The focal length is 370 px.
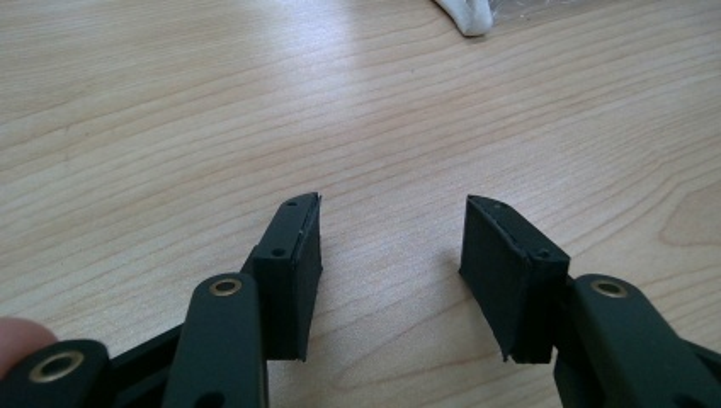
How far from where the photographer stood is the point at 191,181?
0.414 feet

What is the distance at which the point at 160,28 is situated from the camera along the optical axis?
6.63 inches

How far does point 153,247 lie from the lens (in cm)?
11.4

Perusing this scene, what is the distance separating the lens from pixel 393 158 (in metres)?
0.13

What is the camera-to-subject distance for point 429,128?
5.49 inches

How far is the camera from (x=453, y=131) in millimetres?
139

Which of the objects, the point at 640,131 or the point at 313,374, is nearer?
the point at 313,374

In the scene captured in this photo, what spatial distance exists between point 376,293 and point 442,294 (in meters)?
0.02

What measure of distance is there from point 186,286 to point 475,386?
0.09 meters

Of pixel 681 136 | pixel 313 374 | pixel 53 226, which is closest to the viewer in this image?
pixel 313 374

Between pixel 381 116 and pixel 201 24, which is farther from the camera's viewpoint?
pixel 201 24

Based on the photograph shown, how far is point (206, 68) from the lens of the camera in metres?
0.15

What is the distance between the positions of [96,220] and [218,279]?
0.255 feet

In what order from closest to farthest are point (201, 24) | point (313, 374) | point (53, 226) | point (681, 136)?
point (313, 374) → point (53, 226) → point (681, 136) → point (201, 24)

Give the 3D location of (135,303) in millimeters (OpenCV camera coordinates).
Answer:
(-64, 28, 105)

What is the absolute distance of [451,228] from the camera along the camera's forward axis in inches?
4.65

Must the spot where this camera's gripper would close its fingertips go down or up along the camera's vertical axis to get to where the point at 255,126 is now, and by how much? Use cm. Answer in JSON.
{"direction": "up", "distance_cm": 3.7}

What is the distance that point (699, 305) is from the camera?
0.10 metres

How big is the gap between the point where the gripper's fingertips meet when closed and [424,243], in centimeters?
1.1

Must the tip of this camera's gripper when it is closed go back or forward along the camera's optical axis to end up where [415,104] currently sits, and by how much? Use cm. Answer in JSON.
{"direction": "forward", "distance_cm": 3.2}

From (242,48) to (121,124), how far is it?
0.06 m

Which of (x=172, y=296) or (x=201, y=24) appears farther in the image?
(x=201, y=24)

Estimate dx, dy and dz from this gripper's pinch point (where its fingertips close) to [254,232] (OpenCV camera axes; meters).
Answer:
(-0.043, 0.001, 0.003)

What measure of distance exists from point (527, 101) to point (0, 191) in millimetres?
193

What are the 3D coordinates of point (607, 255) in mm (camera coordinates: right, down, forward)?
(76, 16, 113)

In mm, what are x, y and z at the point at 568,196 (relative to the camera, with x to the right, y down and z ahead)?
(71, -3, 125)

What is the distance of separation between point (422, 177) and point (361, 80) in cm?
5.3
